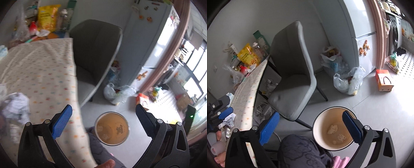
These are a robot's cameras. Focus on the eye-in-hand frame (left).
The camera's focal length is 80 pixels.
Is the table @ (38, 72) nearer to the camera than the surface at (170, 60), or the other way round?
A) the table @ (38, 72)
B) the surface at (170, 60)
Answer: A
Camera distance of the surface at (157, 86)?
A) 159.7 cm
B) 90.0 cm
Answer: A
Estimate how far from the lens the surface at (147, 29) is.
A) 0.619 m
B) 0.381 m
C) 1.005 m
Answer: A
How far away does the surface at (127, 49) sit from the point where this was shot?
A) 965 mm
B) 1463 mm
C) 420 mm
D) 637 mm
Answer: A
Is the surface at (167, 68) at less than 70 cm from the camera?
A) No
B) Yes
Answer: A
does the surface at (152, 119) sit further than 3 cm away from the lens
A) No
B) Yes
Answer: B
